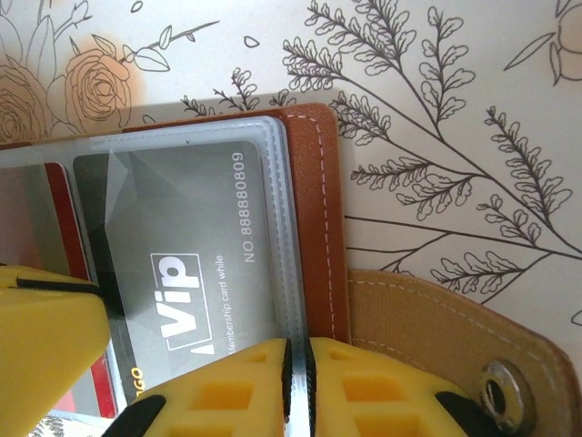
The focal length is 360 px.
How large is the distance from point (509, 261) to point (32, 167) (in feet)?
0.424

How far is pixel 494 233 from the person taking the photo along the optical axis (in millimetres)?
78

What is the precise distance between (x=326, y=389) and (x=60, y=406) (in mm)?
112

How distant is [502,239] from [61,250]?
12.1cm

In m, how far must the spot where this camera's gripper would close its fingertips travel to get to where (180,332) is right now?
0.035

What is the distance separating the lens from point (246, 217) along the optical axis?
0.086 metres

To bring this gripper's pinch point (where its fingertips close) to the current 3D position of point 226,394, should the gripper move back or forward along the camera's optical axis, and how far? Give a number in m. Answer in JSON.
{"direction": "back", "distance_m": 0.023}

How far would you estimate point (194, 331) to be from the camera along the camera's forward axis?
0.100 m

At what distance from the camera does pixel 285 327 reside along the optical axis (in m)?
0.091

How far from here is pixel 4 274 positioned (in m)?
0.101

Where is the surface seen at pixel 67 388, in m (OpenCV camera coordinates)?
(-0.054, 0.041, 0.084)

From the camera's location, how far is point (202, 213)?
90 mm

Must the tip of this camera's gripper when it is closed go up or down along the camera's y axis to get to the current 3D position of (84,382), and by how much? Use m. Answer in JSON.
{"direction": "down", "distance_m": 0.018}

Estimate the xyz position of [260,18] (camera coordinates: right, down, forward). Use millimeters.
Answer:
(-8, -48, 85)

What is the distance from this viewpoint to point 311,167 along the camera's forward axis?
0.081m

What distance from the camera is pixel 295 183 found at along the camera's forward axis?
0.273ft

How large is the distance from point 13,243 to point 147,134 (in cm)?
6.7

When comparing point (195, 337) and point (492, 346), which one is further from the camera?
point (195, 337)

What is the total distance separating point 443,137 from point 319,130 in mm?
27

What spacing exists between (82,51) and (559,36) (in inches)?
4.75

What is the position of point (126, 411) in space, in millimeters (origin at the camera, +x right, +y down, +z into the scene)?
(-28, 32, 58)

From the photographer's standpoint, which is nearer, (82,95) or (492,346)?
(492,346)

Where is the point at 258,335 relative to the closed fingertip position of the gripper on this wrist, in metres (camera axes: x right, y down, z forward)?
(-0.010, -0.005, 0.001)

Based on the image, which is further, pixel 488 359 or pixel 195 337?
pixel 195 337

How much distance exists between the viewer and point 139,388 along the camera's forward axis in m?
0.111
